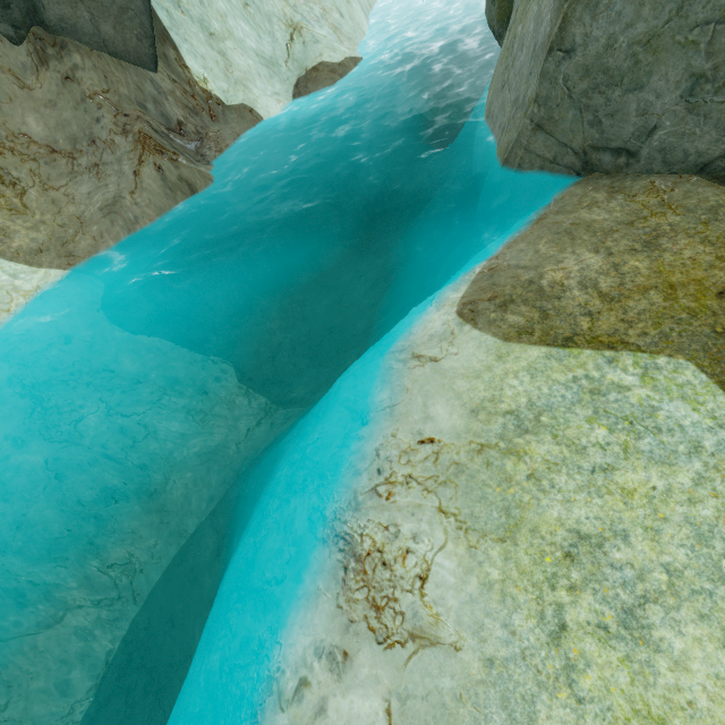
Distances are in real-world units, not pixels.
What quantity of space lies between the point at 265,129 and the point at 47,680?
68.2 ft

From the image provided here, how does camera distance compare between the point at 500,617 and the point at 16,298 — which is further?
the point at 16,298

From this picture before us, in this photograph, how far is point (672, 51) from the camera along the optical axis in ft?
20.5

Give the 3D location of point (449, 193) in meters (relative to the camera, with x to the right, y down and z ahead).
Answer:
(3.24, -6.33, 13.55)

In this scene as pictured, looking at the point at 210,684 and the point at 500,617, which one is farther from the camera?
the point at 210,684

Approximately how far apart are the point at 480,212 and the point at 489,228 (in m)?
0.66

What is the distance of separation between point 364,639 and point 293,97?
20.9 m

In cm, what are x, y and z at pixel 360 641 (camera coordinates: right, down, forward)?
(-2, 321, 416)

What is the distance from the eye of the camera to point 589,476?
14.7ft

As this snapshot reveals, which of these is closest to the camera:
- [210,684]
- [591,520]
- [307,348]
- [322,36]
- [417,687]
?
[417,687]

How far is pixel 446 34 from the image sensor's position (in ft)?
92.3

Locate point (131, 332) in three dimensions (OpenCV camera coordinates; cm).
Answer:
(-788, -103, 1239)

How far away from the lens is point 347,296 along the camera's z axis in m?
15.9

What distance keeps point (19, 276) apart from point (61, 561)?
29.6 ft

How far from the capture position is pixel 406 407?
5.93 m

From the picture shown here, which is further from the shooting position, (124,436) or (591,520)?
(124,436)

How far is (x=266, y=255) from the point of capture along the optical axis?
49.9 feet

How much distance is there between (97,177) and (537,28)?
14044mm

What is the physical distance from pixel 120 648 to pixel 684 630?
45.4 ft

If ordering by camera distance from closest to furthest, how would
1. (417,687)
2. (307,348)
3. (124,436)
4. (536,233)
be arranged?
(417,687), (536,233), (124,436), (307,348)

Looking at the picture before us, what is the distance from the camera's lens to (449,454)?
5156mm

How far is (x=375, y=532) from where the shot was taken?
4.89 meters

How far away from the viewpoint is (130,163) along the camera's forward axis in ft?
41.6
